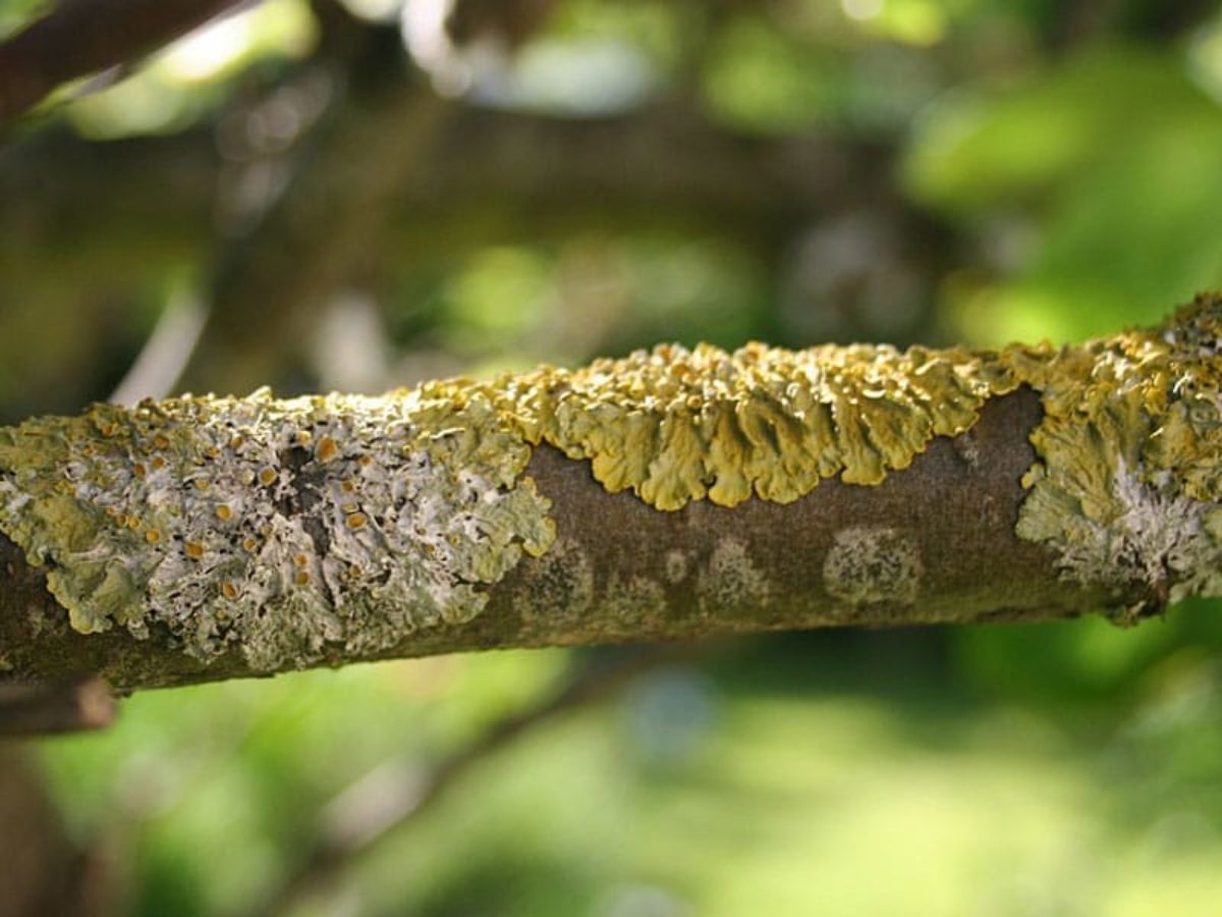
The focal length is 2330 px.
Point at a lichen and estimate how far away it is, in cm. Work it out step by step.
Position in the image: (753, 417)
Edges: (521, 428), (1016, 384)
Apparent size = √((1016 - 521)² + (428 - 384)²) = 497 px
Physical size ≈ 5.4 cm
Distance from the camera = focal length · physical size / apparent size = 2330 · 5.4 / 497 = 25.3 cm
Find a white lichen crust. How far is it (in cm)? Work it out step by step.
Position in the image: (873, 567)
Edges: (824, 563), (924, 570)
Apparent size = √((924 - 824)² + (570 - 563)²) = 100 px
Physical size ≈ 1.1 cm
Distance from the camera = focal length · physical size / apparent size = 2330 · 1.1 / 100 = 25.6 cm
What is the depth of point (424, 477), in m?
0.247
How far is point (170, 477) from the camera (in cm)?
24.0
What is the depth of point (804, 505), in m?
0.247
